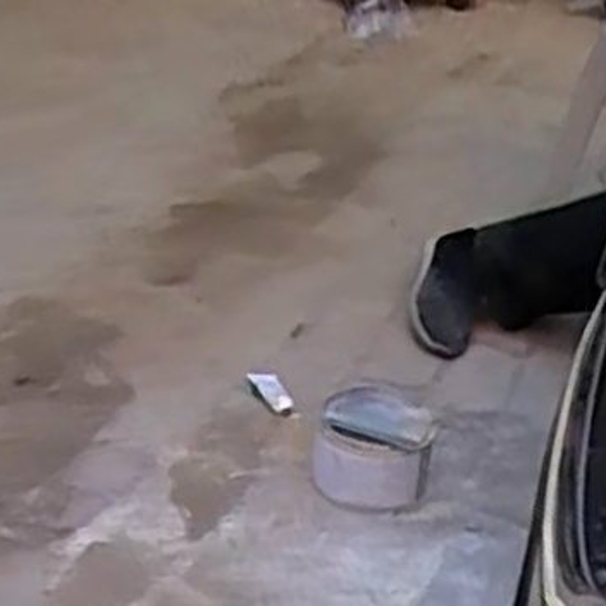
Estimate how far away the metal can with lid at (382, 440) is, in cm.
150.2
